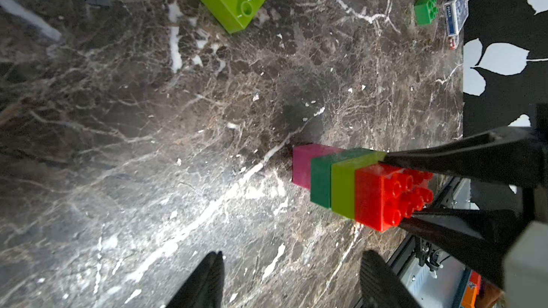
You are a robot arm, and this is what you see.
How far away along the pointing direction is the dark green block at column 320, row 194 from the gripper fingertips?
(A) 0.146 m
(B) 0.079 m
B
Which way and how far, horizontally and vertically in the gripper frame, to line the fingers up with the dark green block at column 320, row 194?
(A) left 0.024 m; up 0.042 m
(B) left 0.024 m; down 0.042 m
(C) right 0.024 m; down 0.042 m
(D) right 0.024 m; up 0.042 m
C
